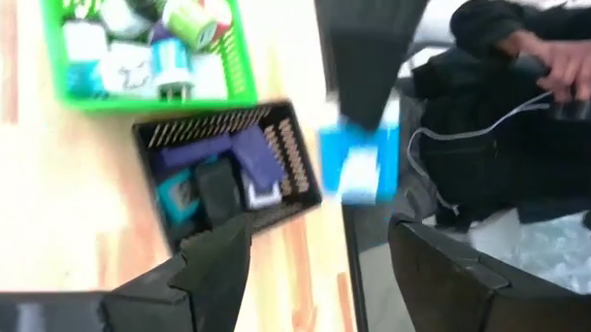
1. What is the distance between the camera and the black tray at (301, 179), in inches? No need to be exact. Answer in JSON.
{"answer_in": 13}
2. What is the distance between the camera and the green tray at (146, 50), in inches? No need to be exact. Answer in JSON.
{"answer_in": 10}
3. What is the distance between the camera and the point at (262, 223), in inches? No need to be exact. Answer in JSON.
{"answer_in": 11}
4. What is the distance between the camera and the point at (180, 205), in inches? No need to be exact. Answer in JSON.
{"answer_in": 11}
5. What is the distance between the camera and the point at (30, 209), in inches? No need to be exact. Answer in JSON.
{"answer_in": 9}
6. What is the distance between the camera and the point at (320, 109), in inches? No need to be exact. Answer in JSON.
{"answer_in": 16}
